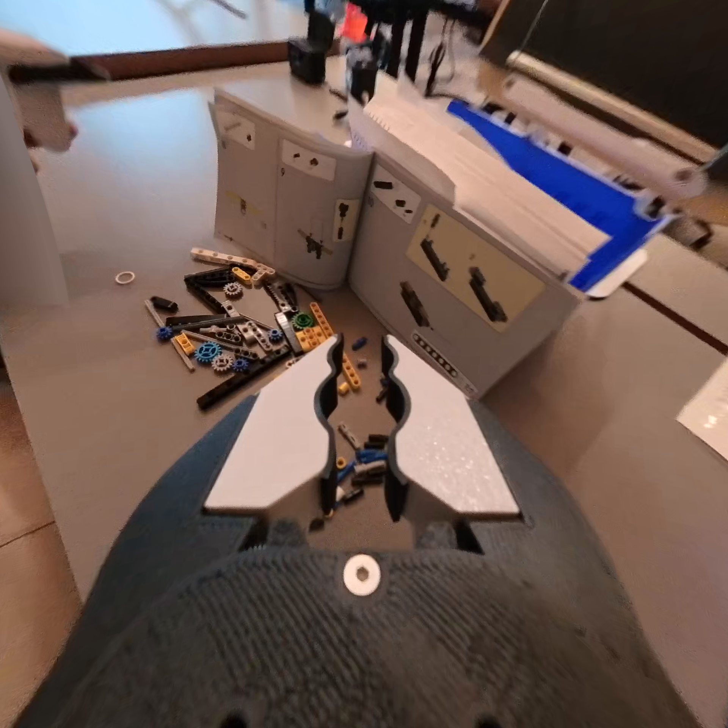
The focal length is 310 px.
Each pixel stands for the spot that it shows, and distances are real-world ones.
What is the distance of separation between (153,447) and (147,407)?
0.035 meters

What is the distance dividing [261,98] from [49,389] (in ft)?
1.954

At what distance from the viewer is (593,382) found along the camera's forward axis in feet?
0.993

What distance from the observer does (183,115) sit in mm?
489

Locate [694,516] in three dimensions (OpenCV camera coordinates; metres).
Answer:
(0.262, 0.121, 0.243)

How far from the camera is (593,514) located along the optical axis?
9.28 inches

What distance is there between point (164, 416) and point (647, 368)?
1.517 feet

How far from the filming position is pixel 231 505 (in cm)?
6.4

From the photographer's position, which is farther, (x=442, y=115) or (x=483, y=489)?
(x=442, y=115)

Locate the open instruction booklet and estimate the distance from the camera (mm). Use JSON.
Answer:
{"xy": [453, 256], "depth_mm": 227}

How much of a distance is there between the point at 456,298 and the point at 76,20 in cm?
91.2

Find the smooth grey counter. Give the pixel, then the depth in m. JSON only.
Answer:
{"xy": [118, 189], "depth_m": 0.378}

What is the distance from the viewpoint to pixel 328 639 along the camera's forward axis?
4.3 cm

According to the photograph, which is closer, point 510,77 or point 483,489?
point 483,489

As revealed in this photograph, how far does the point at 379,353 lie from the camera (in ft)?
0.963

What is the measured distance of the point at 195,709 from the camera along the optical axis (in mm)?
38

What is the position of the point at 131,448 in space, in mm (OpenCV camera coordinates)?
(-171, 62, 225)

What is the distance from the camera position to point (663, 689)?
4.2 centimetres

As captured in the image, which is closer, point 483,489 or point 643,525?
point 483,489
